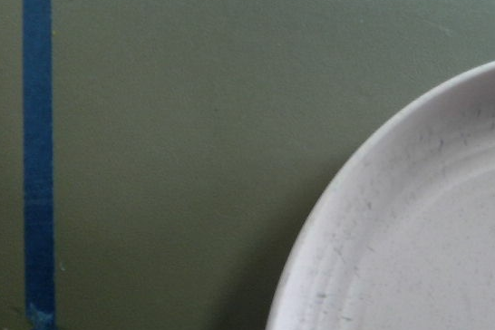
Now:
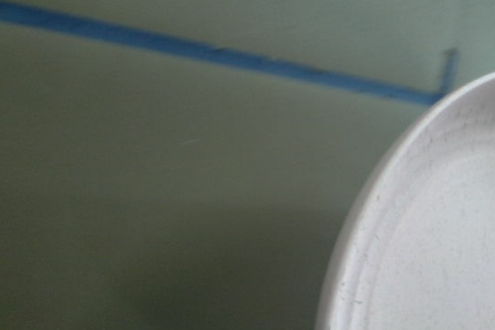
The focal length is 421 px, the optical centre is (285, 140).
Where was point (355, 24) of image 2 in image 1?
out of view
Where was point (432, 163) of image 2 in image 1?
moved
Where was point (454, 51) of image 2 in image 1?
out of view
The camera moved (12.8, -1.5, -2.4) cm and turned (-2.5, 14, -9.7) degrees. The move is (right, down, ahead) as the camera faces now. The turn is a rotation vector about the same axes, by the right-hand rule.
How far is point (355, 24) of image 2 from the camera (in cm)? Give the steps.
Match in image 1: out of view, so can't triangulate
Estimated depth: about 27.1 cm
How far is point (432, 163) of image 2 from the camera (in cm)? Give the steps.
Match in image 1: it moved, so can't triangulate
Estimated depth: about 19.0 cm
